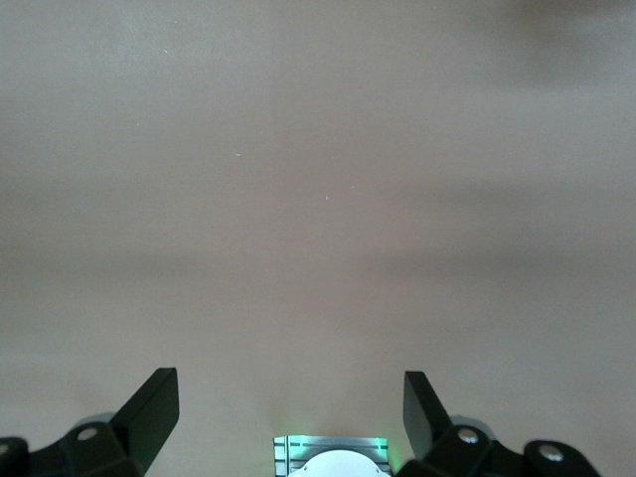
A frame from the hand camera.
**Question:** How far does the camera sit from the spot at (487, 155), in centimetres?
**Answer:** About 49 centimetres.

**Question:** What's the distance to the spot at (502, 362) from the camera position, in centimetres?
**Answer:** About 60 centimetres.

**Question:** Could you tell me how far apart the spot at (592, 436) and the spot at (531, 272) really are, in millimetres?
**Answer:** About 344 millimetres.

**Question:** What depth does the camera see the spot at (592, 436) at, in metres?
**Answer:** About 0.65 metres.

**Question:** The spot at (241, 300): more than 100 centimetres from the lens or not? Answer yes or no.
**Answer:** No.

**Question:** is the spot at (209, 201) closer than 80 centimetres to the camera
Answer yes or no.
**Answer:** Yes.

